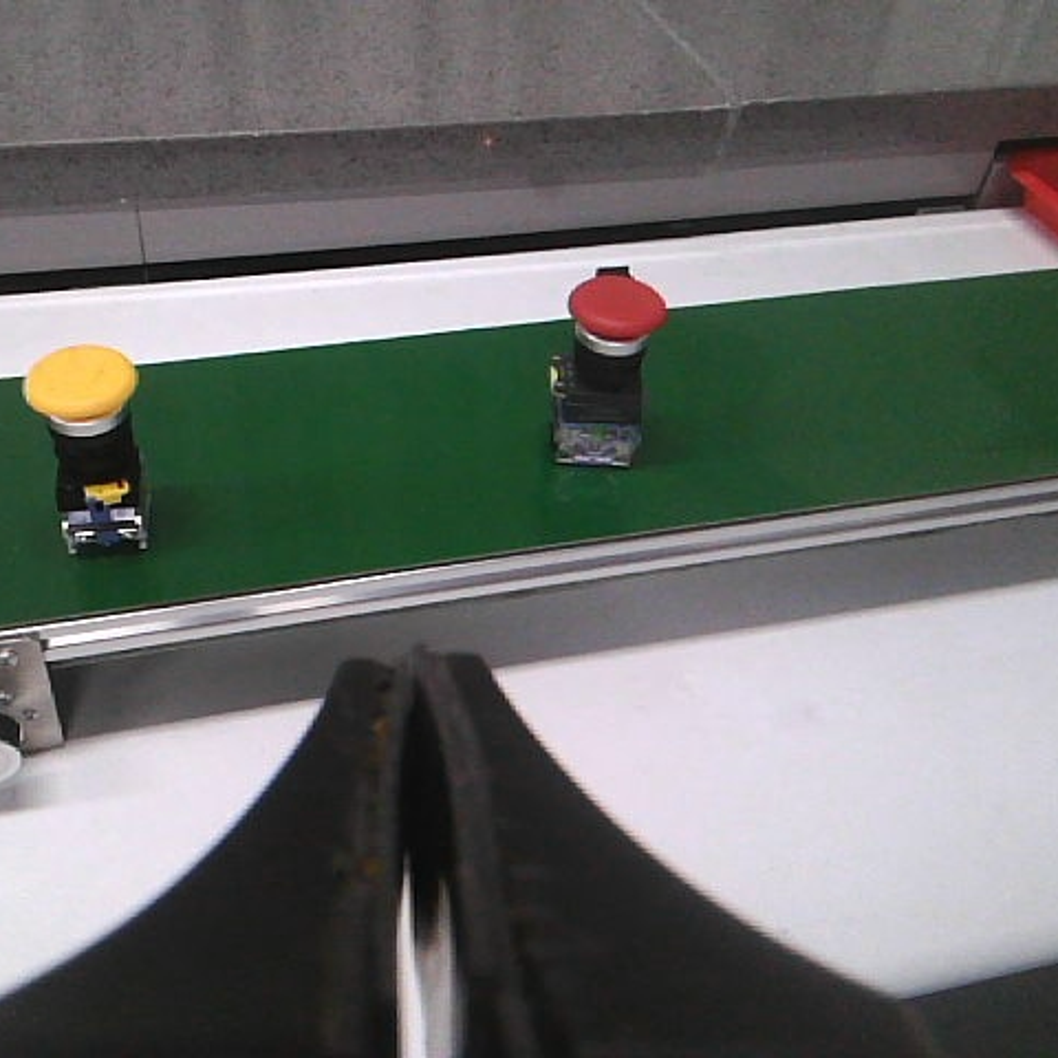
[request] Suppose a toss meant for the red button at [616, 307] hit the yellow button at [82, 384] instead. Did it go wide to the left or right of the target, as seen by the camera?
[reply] left
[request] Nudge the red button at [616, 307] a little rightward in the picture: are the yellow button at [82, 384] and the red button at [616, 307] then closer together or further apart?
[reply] further apart
